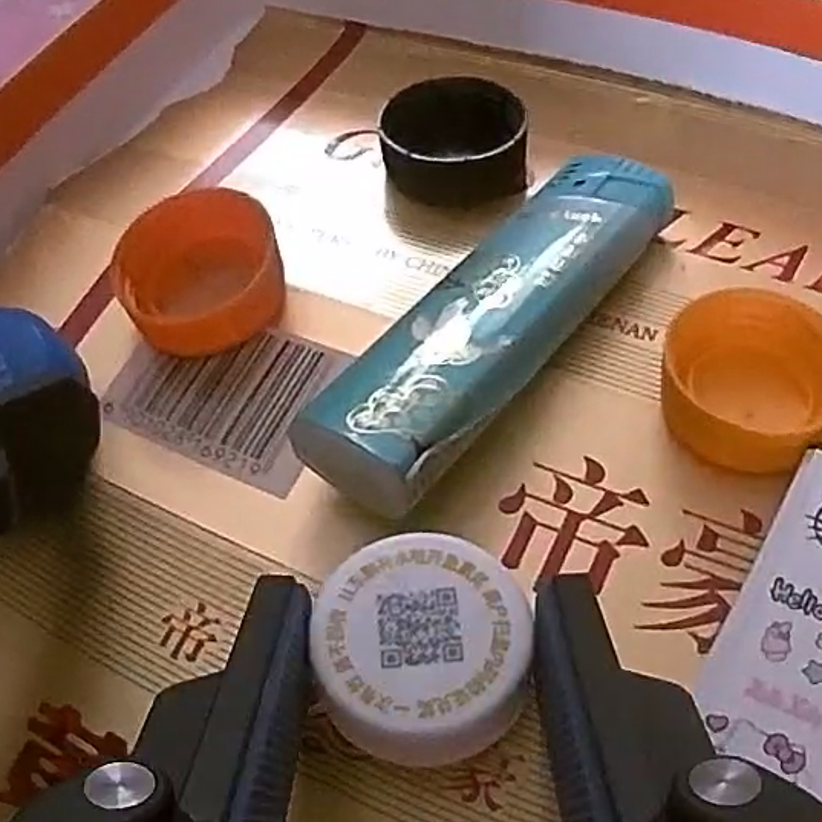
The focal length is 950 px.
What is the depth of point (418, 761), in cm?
11.3
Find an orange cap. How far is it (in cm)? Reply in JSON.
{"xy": [199, 273], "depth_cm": 16.7}
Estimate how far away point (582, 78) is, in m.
0.207
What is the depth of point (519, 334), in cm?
14.4
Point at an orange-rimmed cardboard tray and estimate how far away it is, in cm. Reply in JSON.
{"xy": [749, 19], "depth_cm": 18.1}
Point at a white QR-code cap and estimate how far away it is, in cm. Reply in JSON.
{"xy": [421, 648], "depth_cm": 11.5}
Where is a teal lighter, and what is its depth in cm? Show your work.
Location: (487, 331)
Opposite edges: (442, 281), (541, 373)
Apparent size = √((541 − 442)² + (373 − 281)²) = 135 px
True size ≈ 2.2 cm
Depth = focal length × true size / apparent size = 950 × 2.2 / 135 = 15.5 cm
